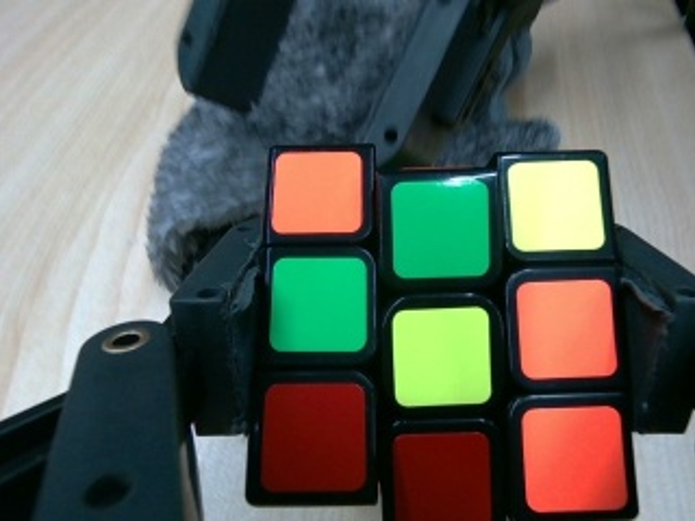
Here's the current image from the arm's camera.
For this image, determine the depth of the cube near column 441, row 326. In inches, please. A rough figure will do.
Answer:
3 inches.
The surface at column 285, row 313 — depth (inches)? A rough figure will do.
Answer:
3 inches.
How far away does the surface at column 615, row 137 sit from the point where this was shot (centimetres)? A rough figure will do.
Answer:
19 centimetres.
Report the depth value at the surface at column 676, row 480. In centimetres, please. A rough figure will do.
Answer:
11 centimetres.
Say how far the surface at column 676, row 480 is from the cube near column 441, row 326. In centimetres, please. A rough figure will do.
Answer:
10 centimetres.
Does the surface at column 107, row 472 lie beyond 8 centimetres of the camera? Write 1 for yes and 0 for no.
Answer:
0
